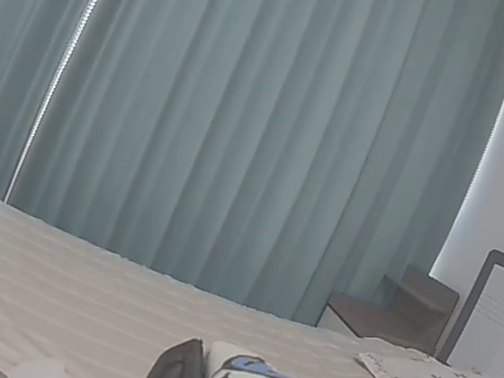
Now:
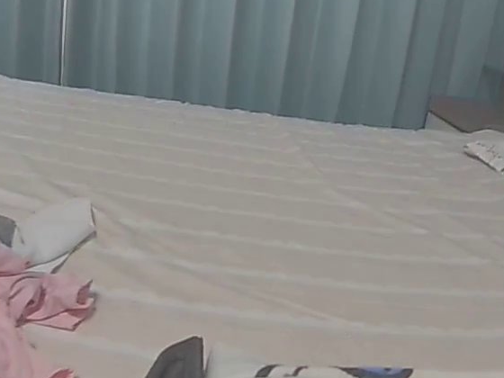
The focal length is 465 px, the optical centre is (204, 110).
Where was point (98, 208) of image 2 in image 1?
[66, 371]
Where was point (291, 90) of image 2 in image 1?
[213, 262]
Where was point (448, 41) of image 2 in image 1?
[359, 249]
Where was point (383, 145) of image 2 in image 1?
[289, 340]
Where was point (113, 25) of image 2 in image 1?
[74, 160]
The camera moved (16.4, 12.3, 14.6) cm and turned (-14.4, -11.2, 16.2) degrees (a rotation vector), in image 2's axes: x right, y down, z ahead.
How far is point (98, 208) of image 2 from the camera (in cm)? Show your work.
In image 1: (66, 371)
Lens distortion: too large to triangulate
Depth by eye ≈ 64.8 cm
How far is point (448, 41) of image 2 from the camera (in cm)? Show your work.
In image 1: (359, 249)
Lens distortion: too large to triangulate
Depth by eye ≈ 151.7 cm
